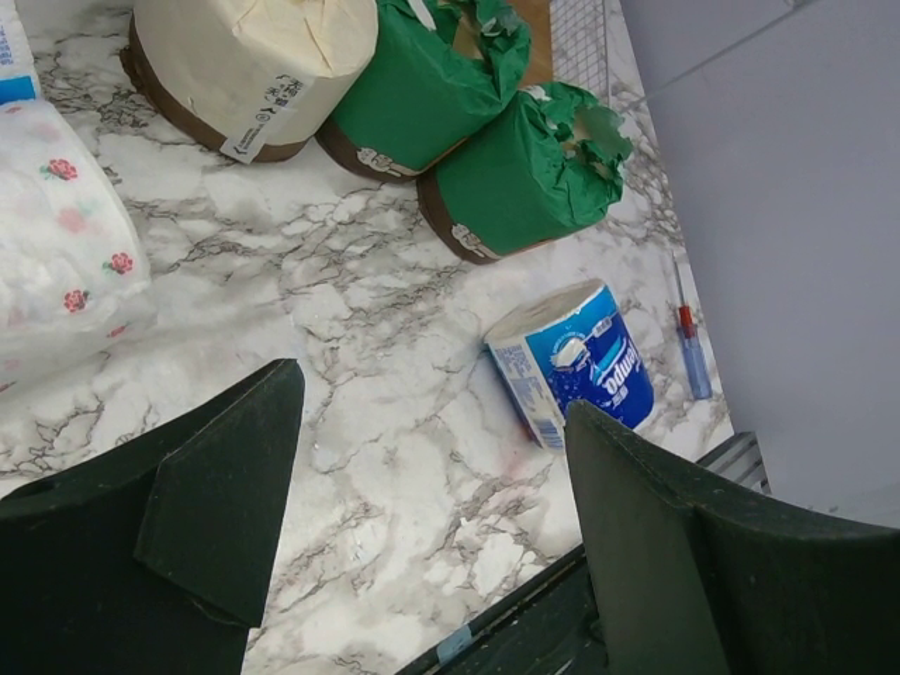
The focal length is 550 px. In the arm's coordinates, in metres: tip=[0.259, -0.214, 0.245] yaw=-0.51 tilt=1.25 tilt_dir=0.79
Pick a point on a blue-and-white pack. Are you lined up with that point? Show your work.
Blue-and-white pack: pixel (564, 348)
Going straight down, the gripper lands at: (194, 459)
Offset right in the image ≈ 0.225 m
Offset up in the image ≈ 0.087 m
Image right, in the arm's axes = (cos(yaw), sin(yaw)) = (cos(-0.51), sin(-0.51)) = (0.873, -0.488)
Image up, in the arm's axes = (-sin(yaw), cos(yaw)) = (0.488, 0.873)
Move = offset right * image right + offset up * image up = 0.225 * (0.873, -0.488) + 0.087 * (0.488, 0.873) = (0.239, -0.034) m
Target = tip + move = (0.259, -0.214) + (0.239, -0.034) = (0.498, -0.248) m
Distance to move = sqrt(0.239^2 + (-0.034)^2) = 0.241 m
Lined up (within 0.02 m)? 0.241 >= 0.02, so no
